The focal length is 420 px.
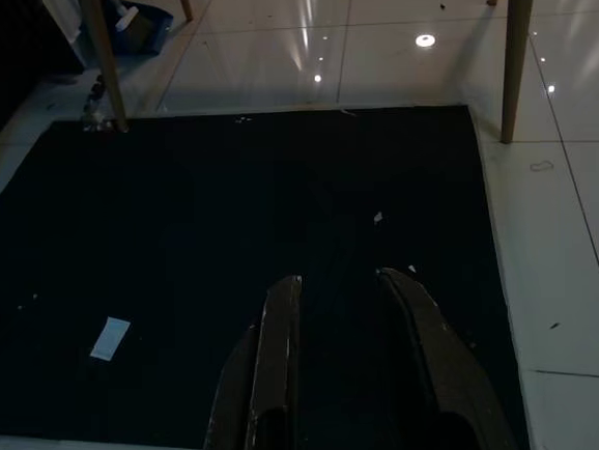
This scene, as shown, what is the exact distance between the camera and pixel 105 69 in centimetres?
111.5

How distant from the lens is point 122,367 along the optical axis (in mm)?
861

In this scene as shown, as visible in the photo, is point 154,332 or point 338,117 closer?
point 154,332

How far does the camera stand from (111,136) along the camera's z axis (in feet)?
4.161

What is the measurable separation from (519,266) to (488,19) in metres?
0.890

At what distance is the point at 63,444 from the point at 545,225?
41.58 inches

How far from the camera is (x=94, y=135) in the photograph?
128.4cm

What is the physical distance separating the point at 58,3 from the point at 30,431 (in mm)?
1265

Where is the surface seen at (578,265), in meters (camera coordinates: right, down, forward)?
(0.558, 0.082, 0.831)

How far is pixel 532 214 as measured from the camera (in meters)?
0.907

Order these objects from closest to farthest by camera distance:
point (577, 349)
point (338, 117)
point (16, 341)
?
1. point (577, 349)
2. point (16, 341)
3. point (338, 117)

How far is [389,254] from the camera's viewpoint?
2.948ft

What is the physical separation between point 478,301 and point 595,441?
0.277 metres

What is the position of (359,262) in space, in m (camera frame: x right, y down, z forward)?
(0.127, 0.080, 0.898)

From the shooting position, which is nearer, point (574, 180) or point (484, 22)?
point (574, 180)

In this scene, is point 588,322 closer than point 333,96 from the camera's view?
Yes

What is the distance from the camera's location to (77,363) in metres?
0.882

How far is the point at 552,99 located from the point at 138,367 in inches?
46.56

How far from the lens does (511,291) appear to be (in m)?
0.820

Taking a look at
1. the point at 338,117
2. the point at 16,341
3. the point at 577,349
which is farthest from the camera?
the point at 338,117

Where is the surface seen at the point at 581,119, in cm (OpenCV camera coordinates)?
(70.2, -26.1, 103.5)

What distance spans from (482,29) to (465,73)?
21.9 centimetres

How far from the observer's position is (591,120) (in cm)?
102.9
